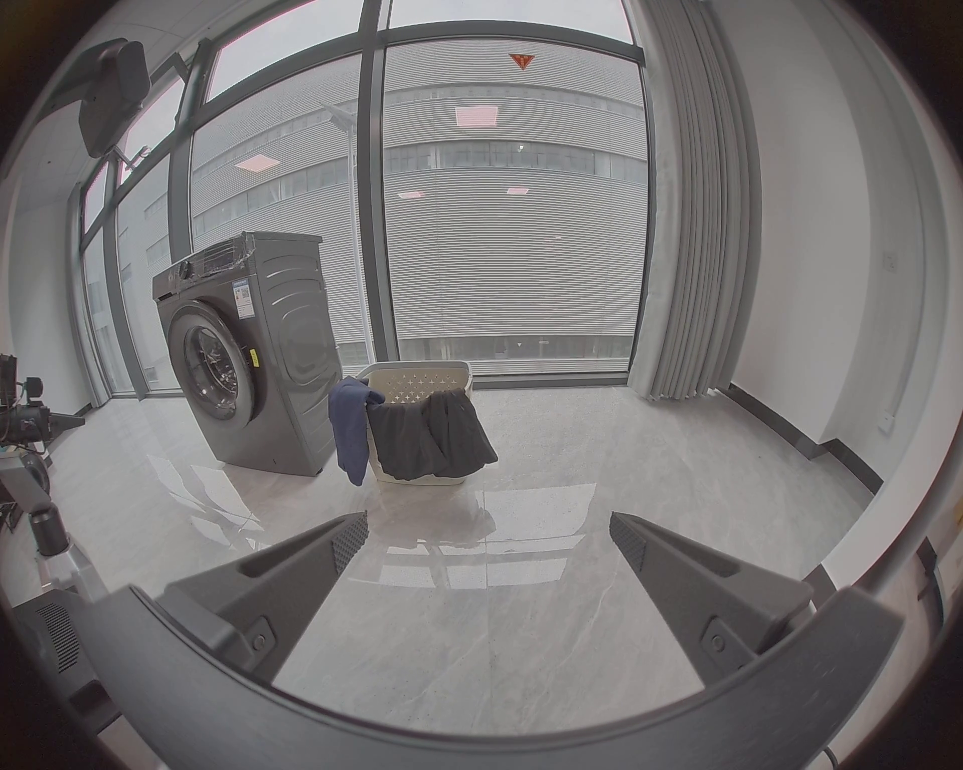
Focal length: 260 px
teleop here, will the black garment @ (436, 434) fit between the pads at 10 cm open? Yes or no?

no

